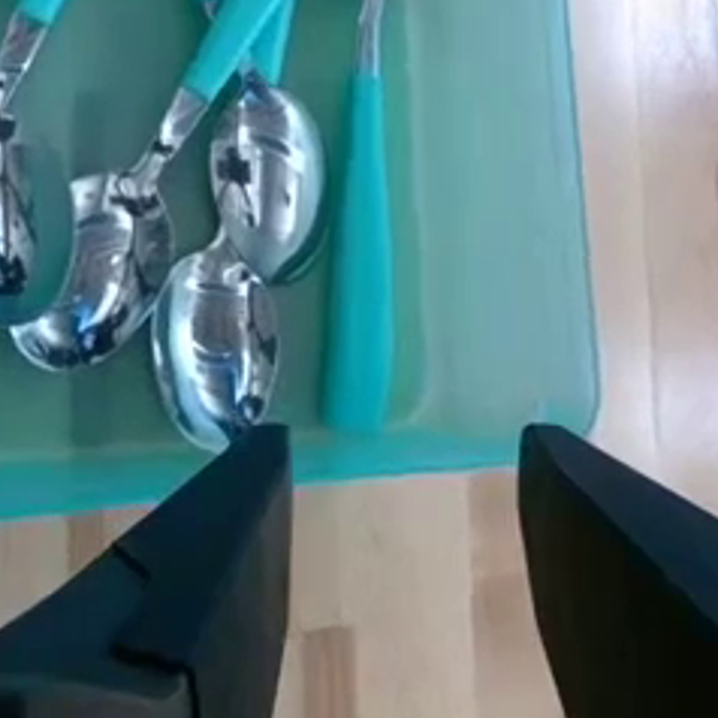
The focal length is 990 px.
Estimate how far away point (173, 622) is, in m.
0.07
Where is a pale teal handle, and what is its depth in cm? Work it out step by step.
Location: (357, 387)
Opposite edges: (355, 430), (376, 75)
Size in pixels = sqrt((376 - 355)^2 + (430 - 75)^2) = 356 px
Physical size: about 11.0 cm
Depth = focal length * physical size / size in pixels = 990 * 11.0 / 356 = 30.6 cm
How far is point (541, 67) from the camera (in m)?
0.36
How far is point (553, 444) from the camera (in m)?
0.10
